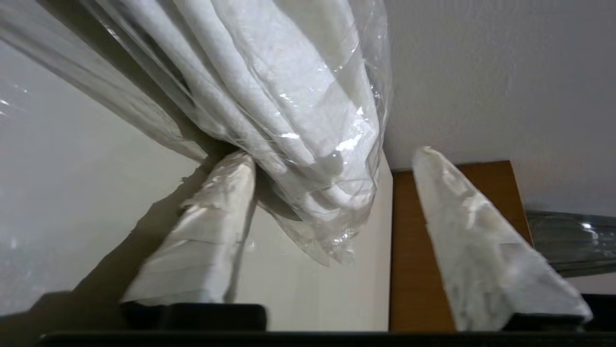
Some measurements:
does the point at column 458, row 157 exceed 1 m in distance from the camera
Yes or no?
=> No.
